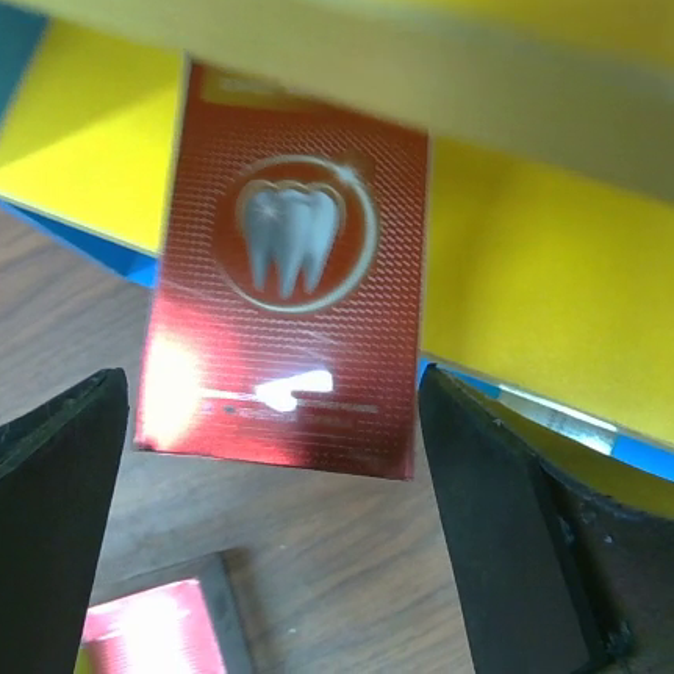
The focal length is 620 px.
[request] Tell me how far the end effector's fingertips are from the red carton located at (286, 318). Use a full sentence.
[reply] The Euclidean distance from the gripper fingertips to the red carton located at (286, 318) is 25 millimetres.
